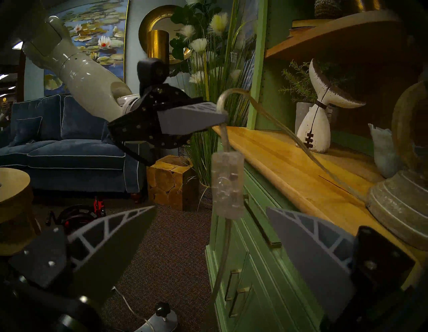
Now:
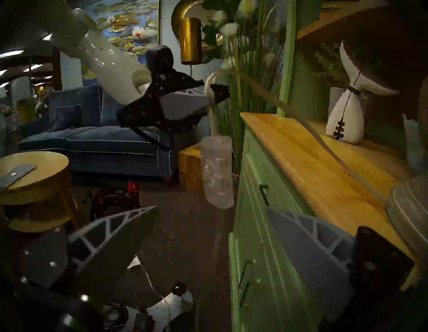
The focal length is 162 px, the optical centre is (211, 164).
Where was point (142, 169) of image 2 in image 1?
[107, 185]
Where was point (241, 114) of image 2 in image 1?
[213, 127]
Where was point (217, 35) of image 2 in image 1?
[184, 49]
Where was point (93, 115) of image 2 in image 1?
[53, 128]
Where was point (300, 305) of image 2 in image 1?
[298, 303]
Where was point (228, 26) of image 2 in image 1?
[198, 41]
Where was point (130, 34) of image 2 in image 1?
[96, 44]
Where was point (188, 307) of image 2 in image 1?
[174, 327]
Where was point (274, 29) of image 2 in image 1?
[238, 46]
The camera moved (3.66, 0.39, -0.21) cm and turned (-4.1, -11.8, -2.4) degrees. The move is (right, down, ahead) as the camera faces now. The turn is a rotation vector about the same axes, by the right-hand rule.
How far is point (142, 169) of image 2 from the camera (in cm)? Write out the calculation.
Match in image 1: (107, 185)
Lens distortion: too large to triangulate
Depth ≈ 145.0 cm
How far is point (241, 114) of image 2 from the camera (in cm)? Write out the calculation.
Match in image 1: (213, 127)
Lens distortion: small
Corrected for the turn = (213, 127) rotated by (4.1, 11.8, 2.4) degrees = (249, 114)
Shift in x = 249 − 241 = 8 px, too small to triangulate
Depth ≈ 68.9 cm
